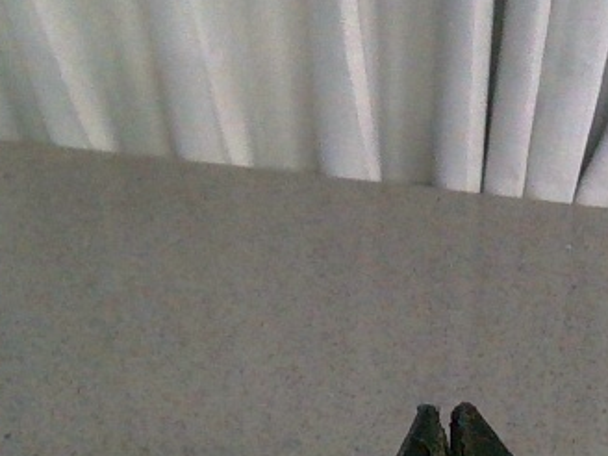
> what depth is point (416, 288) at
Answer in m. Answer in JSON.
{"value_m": 0.497}
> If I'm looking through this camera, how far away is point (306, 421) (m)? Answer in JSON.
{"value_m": 0.403}
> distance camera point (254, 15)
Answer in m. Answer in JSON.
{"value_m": 0.607}
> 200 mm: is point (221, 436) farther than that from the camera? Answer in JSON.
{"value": true}
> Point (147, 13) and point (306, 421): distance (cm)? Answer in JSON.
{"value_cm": 37.7}
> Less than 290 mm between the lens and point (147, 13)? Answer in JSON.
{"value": false}
